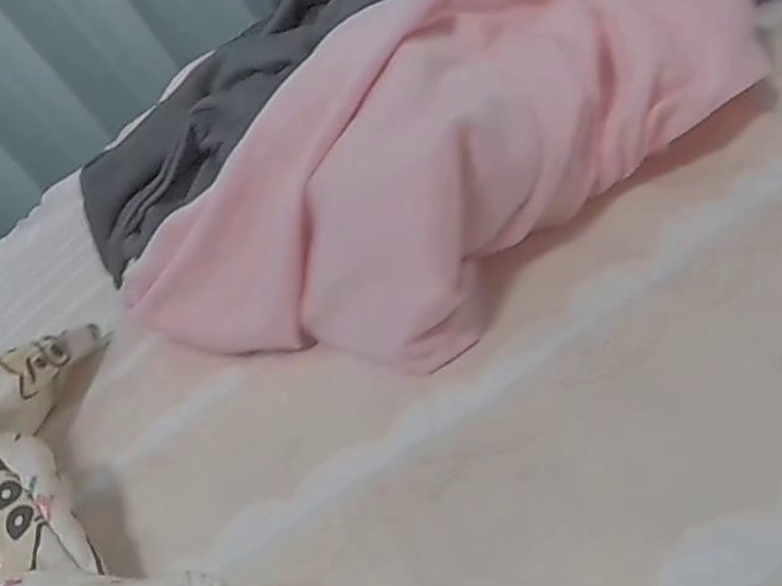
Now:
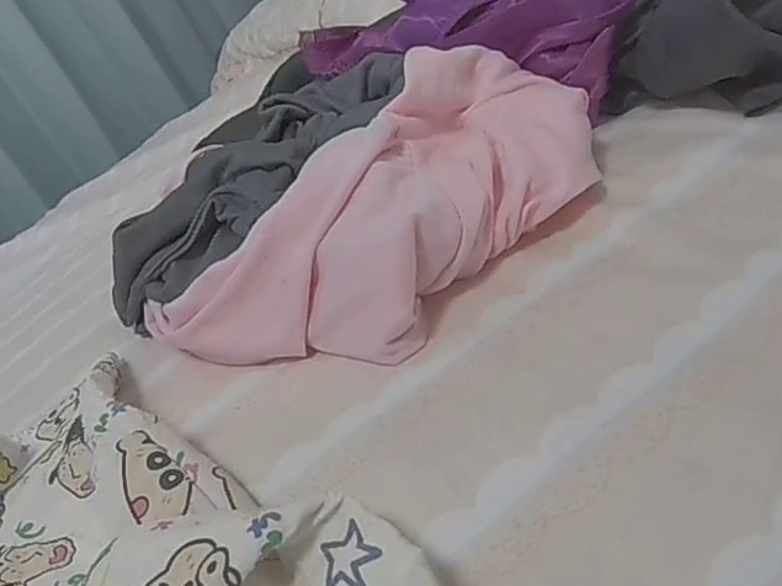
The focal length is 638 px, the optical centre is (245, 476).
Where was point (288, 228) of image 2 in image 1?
[273, 151]
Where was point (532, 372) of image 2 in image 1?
[658, 416]
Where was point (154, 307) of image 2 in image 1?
[130, 268]
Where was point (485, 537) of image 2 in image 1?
out of view
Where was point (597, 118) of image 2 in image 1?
out of view
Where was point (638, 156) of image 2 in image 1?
out of view
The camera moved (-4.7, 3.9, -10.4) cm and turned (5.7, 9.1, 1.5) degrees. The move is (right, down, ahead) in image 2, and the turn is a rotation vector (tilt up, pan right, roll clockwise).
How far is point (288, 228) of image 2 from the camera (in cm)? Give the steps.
Same point in image 1: (273, 151)
Lens distortion: too large to triangulate
Depth by eye: about 30.5 cm
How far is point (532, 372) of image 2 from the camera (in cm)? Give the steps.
Same point in image 1: (658, 416)
Lens distortion: too large to triangulate
Depth by eye: about 23.5 cm
